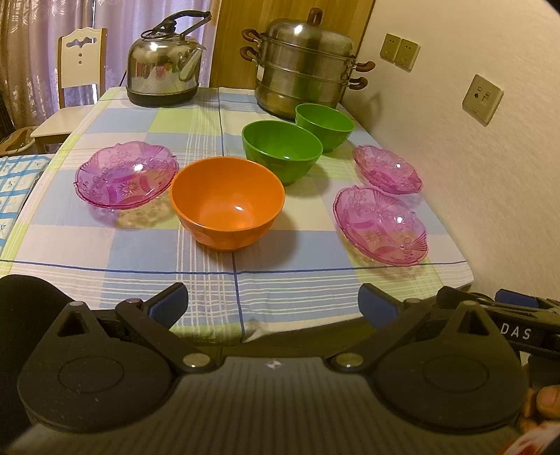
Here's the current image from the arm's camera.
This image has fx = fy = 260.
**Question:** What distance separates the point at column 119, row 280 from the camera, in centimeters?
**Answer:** It's roughly 28.6 centimeters from the lens.

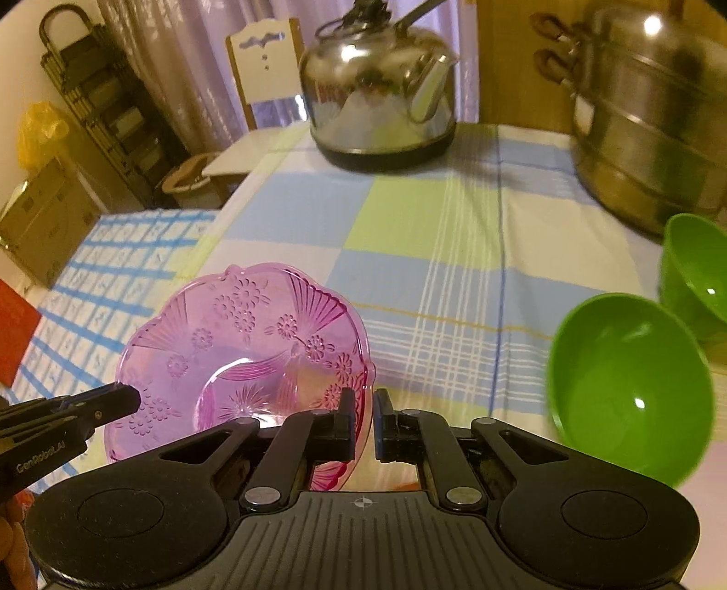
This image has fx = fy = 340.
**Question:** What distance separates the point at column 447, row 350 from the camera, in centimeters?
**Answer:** It's roughly 29.3 centimeters from the lens.

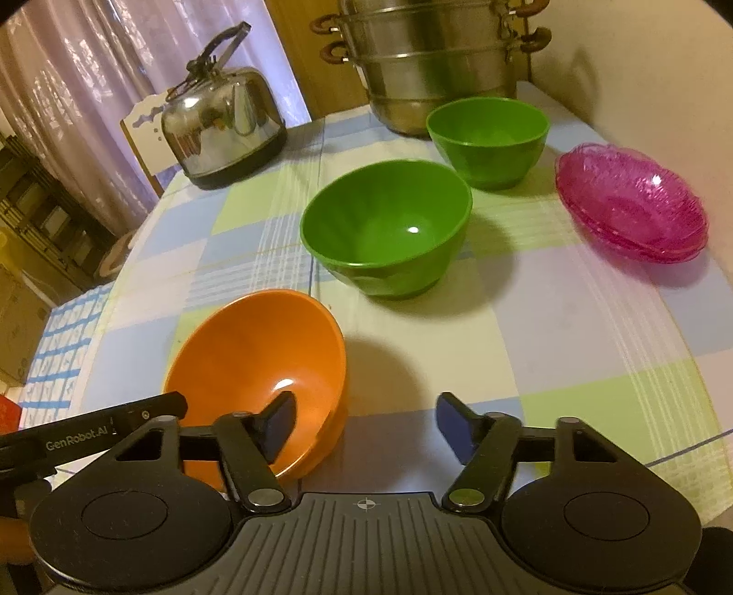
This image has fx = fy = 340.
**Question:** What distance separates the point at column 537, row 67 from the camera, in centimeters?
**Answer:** It's roughly 51.2 centimeters from the lens.

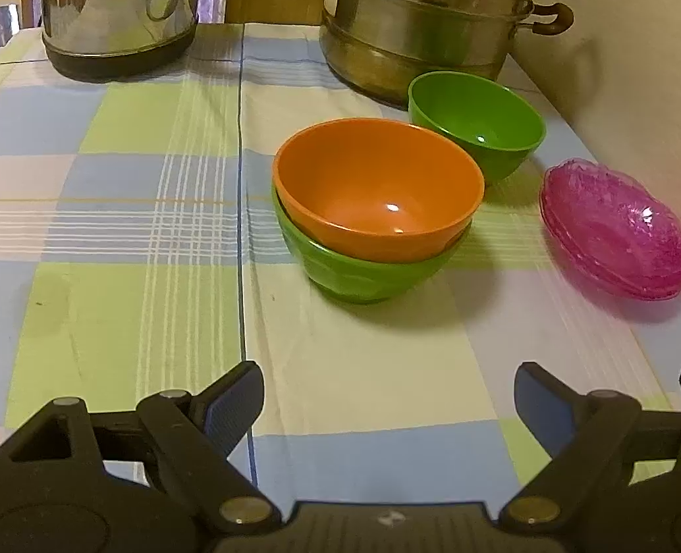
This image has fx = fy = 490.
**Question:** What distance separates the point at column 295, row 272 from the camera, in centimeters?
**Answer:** It's roughly 39.8 centimeters from the lens.

